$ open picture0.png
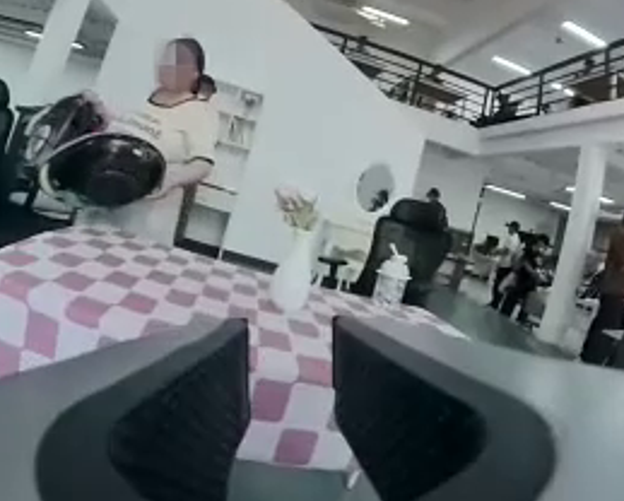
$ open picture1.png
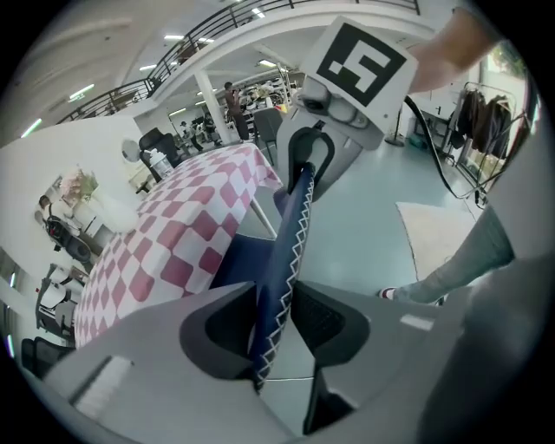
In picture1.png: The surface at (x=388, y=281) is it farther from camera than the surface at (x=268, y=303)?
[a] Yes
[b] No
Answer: [a]
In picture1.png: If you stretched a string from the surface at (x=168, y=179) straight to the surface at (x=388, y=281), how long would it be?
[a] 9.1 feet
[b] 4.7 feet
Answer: [b]
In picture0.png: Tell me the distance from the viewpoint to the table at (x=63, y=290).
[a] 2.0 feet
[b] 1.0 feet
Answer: [a]
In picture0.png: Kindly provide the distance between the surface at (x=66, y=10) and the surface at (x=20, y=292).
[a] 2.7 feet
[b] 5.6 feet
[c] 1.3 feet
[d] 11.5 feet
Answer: [d]
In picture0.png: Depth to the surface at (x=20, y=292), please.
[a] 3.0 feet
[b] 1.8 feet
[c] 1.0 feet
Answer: [b]
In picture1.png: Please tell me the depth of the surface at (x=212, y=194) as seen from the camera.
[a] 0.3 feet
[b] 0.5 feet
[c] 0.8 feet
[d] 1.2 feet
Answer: [d]
